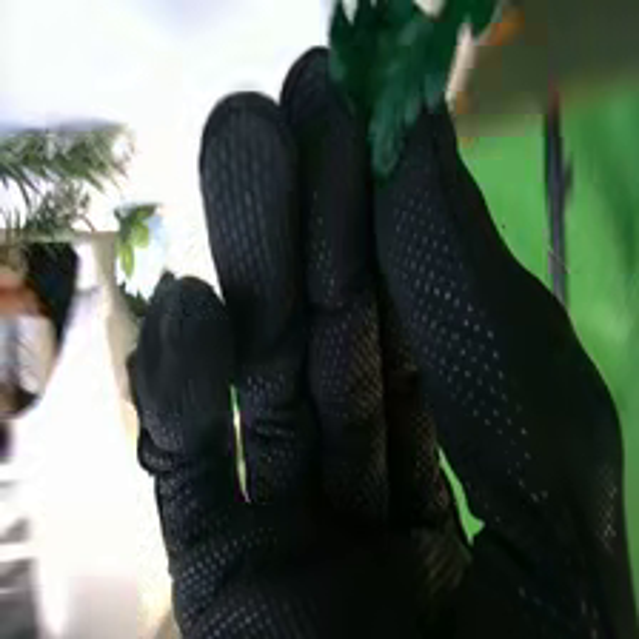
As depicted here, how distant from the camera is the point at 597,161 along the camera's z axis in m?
1.10

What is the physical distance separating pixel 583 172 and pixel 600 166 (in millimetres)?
56

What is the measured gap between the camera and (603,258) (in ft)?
3.74

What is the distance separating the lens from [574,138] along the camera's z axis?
109.9 cm

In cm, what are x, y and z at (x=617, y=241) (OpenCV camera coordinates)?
(104.4, -15.2, 113.0)

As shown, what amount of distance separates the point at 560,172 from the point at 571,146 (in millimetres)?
856

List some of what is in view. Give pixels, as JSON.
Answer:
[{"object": "green leafy sprig", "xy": [397, 92]}]

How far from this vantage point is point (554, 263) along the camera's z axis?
46.9 centimetres

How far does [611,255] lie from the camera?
1137mm

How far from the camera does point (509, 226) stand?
3.903 ft

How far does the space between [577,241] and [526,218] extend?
6.95 inches

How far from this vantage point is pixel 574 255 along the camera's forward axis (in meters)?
1.15

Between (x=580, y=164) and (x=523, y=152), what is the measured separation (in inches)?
7.23

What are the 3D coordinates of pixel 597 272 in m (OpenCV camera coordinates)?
(0.989, -0.091, 1.148)

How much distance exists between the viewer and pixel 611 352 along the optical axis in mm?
1166
